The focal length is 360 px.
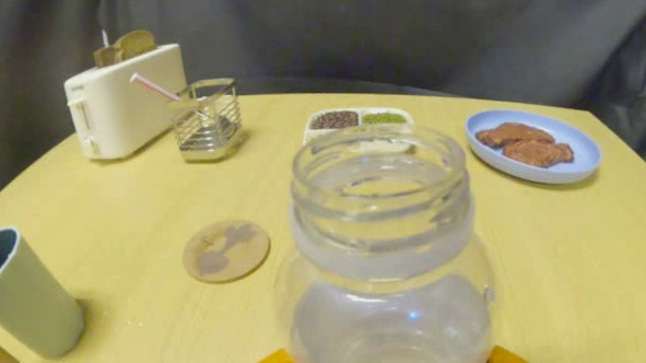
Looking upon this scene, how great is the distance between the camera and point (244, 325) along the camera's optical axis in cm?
23.5

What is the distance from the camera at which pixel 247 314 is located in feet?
0.80

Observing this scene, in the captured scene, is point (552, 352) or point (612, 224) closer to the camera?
point (552, 352)

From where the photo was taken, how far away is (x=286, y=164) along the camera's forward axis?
0.44m

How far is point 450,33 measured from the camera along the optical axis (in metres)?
0.69

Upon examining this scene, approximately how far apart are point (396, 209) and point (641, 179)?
0.49m

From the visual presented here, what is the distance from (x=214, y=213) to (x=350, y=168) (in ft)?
1.01

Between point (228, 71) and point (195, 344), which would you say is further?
point (228, 71)

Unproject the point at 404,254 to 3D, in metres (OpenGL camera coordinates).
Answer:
(0.017, -0.017, -0.071)

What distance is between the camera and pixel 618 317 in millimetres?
186

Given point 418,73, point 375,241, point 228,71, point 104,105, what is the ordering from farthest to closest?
point 228,71 > point 418,73 > point 104,105 > point 375,241

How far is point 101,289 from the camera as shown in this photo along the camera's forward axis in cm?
28.3

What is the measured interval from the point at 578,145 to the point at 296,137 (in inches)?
15.88

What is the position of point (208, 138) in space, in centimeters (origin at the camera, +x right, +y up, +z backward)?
(-16.4, 7.1, -48.9)

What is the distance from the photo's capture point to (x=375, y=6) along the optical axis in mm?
707

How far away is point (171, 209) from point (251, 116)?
11.79 inches

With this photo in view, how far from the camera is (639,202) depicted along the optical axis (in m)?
0.30

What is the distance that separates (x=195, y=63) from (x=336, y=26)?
0.43m

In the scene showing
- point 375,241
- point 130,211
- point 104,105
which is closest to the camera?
point 375,241

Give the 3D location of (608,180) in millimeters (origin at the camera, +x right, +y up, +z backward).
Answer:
(355, 9, -349)

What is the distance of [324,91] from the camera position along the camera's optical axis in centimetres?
86.9

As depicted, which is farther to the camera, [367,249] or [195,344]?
[195,344]

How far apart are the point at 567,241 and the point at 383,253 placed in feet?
0.96
